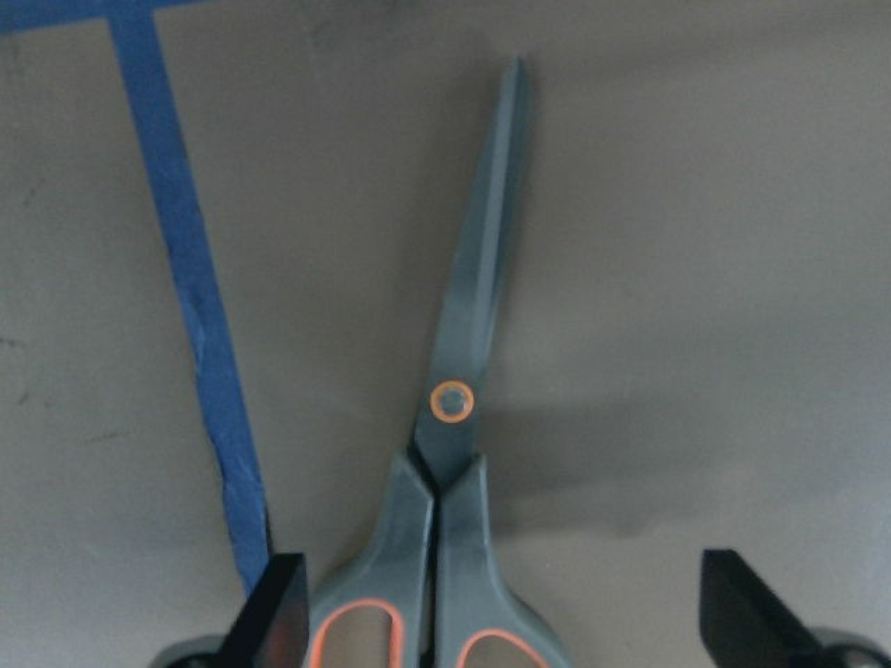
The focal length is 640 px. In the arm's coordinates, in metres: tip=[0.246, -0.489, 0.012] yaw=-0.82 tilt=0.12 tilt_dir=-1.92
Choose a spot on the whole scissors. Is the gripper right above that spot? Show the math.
Whole scissors: at (432, 539)
Where the gripper would land: (495, 551)
Error right in the picture ≈ -0.017 m
Error up in the picture ≈ 0.002 m
Picture right, in the arm's axes = (cos(yaw), sin(yaw)) = (cos(-0.82), sin(-0.82)) = (0.682, -0.731)
Picture up, in the arm's axes = (-sin(yaw), cos(yaw)) = (0.731, 0.682)
Move = error right × picture right + error up × picture up = -0.017 × (0.682, -0.731) + 0.002 × (0.731, 0.682) = (-0.010, 0.014) m
New position = tip + move = (0.246, -0.489) + (-0.010, 0.014) = (0.236, -0.475) m
Distance to move = √((-0.010)² + 0.014²) = 0.017 m
Lined up (within 0.02 m)? 0.017 < 0.02, so yes
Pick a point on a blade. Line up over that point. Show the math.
Blade: at (462, 344)
Where the gripper would land: (495, 551)
Error right in the picture ≈ -0.008 m
Error up in the picture ≈ 0.054 m
Picture right, in the arm's axes = (cos(yaw), sin(yaw)) = (cos(-0.82), sin(-0.82)) = (0.682, -0.731)
Picture up, in the arm's axes = (-sin(yaw), cos(yaw)) = (0.731, 0.682)
Move = error right × picture right + error up × picture up = -0.008 × (0.682, -0.731) + 0.054 × (0.731, 0.682) = (0.034, 0.043) m
New position = tip + move = (0.246, -0.489) + (0.034, 0.043) = (0.280, -0.446) m
Distance to move = √(0.034² + 0.043²) = 0.055 m
Lined up before the move (within 0.02 m)? 0.055 ≥ 0.02, so no
